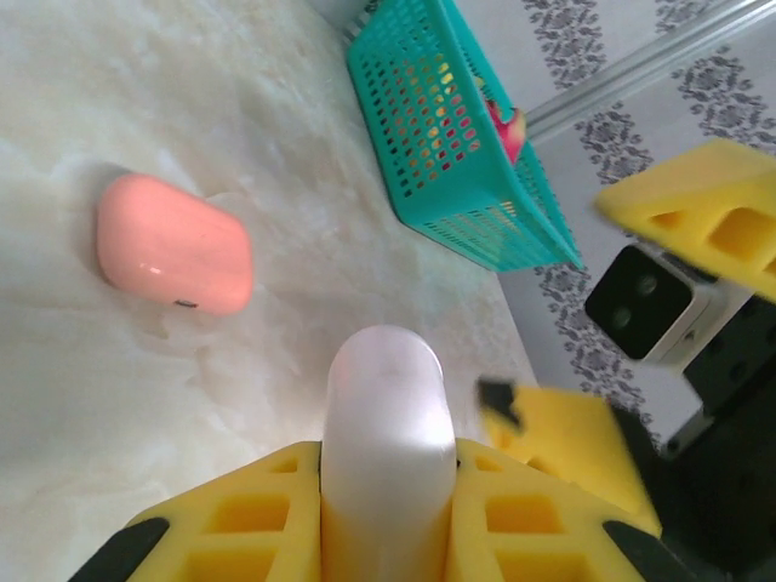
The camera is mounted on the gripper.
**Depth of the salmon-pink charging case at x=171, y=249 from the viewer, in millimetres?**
159 mm

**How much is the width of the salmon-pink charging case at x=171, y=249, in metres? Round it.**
0.06 m

